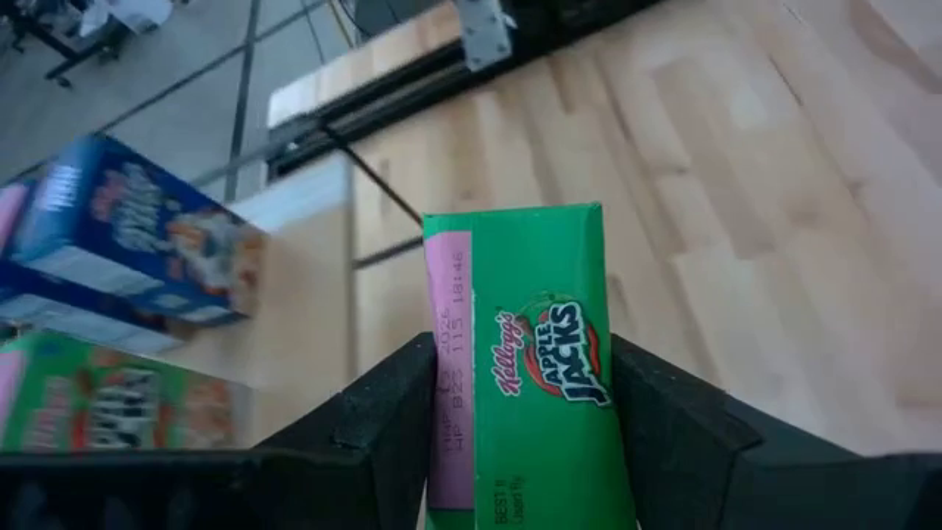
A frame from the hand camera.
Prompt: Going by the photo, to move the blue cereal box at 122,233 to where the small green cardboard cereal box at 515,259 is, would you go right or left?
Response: right

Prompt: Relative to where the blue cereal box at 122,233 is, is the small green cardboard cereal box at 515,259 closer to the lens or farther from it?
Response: closer

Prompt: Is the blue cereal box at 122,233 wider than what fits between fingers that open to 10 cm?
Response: no

